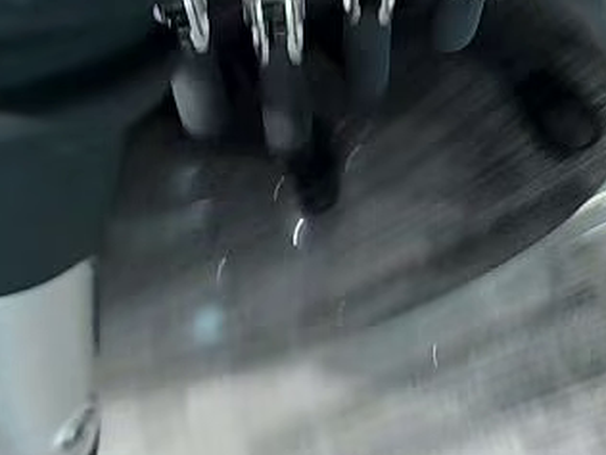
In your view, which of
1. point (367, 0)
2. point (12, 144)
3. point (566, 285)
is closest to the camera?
point (12, 144)

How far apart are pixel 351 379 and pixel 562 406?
0.253m

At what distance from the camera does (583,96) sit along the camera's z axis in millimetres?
273

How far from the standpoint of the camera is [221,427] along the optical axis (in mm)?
897

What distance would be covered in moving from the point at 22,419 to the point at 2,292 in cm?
2.6

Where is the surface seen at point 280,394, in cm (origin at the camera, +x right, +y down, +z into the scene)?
(-3.0, 22.5, 83.3)

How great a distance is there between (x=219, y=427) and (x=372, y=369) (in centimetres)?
28.3

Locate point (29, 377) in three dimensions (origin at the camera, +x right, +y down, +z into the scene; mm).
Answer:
(-37, 20, 85)

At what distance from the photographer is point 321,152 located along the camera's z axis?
0.781 feet

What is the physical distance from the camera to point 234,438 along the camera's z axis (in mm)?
877

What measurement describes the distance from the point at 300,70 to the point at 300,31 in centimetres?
1.4

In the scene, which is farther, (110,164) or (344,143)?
(344,143)

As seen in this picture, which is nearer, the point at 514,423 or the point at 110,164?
the point at 110,164

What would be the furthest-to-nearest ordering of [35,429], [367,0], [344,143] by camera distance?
[344,143] > [367,0] > [35,429]

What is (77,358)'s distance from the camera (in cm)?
9.2

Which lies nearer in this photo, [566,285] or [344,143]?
[344,143]

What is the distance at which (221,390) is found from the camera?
90.6cm

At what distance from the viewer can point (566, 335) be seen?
613 mm

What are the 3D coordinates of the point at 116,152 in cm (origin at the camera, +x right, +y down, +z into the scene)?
(-2.3, -0.9, 7.4)

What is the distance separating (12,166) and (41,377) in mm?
37

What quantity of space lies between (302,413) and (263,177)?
1.992 feet

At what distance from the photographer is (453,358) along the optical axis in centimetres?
68.3

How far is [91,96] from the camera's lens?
6.2cm
